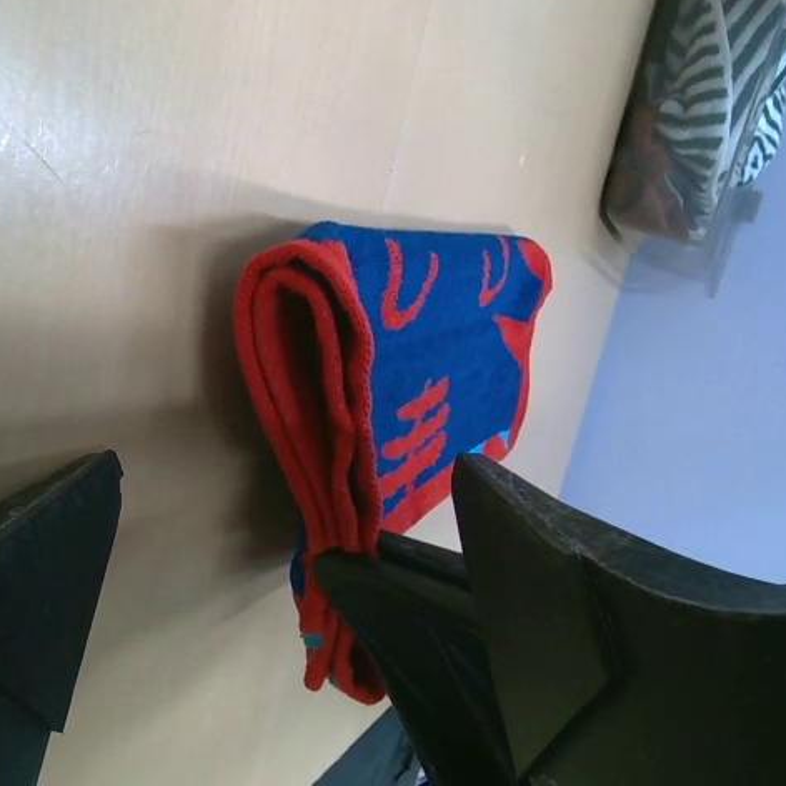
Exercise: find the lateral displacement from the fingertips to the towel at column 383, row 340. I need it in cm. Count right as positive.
3.0

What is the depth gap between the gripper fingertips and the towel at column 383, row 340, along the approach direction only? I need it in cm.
6.3

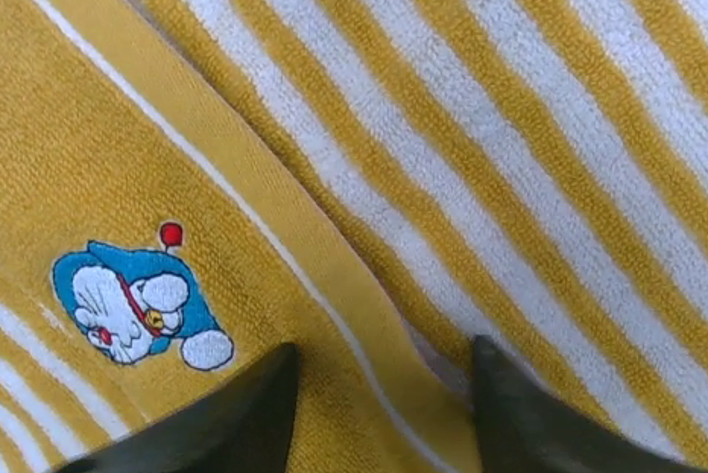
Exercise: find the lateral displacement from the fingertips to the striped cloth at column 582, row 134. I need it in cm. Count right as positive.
4.4

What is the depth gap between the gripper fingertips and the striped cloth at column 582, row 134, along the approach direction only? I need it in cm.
2.6

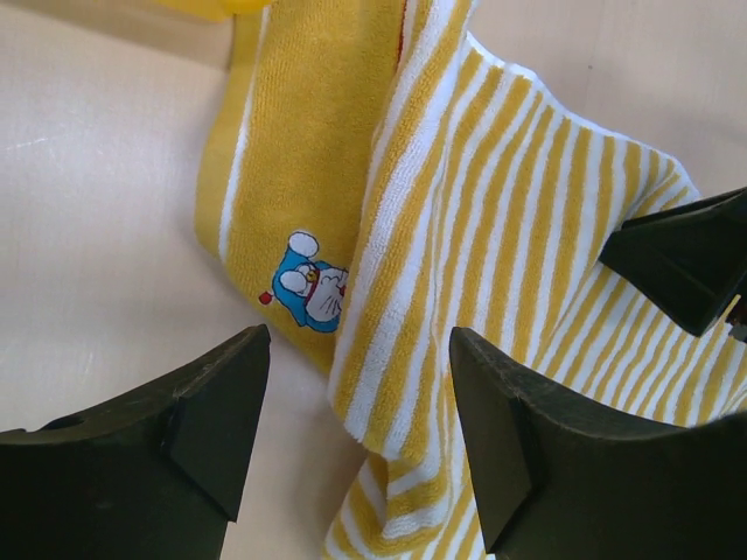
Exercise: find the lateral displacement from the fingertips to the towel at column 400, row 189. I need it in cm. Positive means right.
1.5

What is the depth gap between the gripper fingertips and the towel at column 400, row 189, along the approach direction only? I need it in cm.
5.4

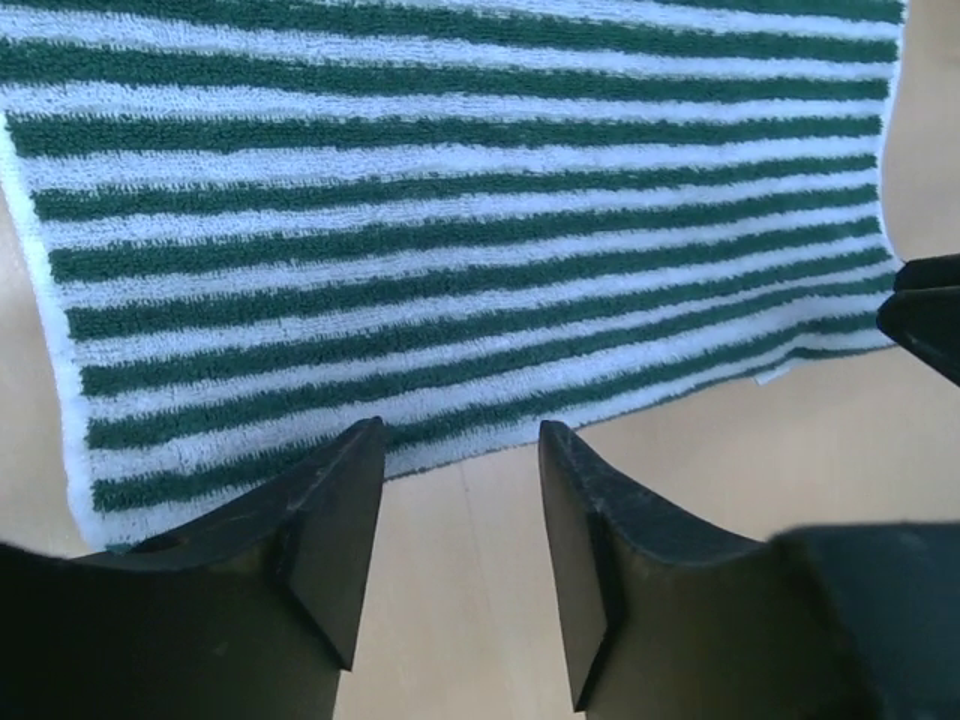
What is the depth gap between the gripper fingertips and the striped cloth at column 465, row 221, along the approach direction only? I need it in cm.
8.7

